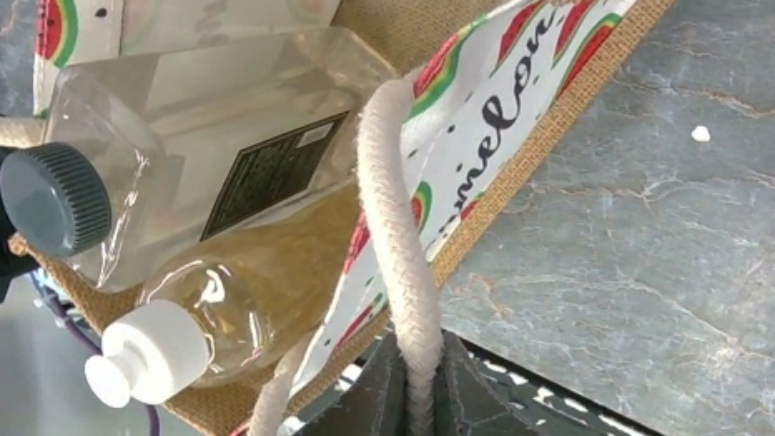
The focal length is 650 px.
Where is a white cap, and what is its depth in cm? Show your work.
Position in the image: (157, 353)
Endpoints: (94, 392), (196, 323)
Size in pixels = √((196 - 94)² + (392 - 323)²) = 123 px
Physical size ≈ 3.7 cm
Distance = focal length × physical size / size in pixels = 650 × 3.7 / 123 = 19.6 cm
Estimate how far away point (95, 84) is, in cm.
19.5
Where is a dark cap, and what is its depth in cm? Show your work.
Position in the image: (57, 205)
Endpoints: (38, 147), (74, 255)
Size in pixels = √((74 - 38)² + (255 - 147)²) = 114 px
Physical size ≈ 3.4 cm
Distance = focal length × physical size / size in pixels = 650 × 3.4 / 114 = 19.4 cm
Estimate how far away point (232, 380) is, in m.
0.234
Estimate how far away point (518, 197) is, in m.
0.321
